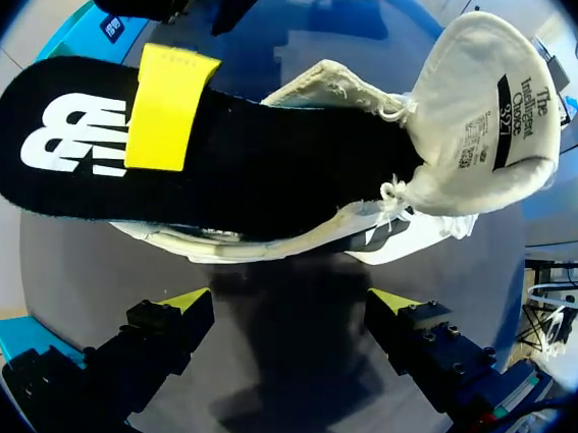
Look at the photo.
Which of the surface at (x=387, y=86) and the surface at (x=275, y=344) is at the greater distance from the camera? The surface at (x=387, y=86)
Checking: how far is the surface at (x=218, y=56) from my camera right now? 8.2 inches
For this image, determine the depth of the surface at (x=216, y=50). 8.3 inches
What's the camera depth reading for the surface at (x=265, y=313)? 6.7 inches
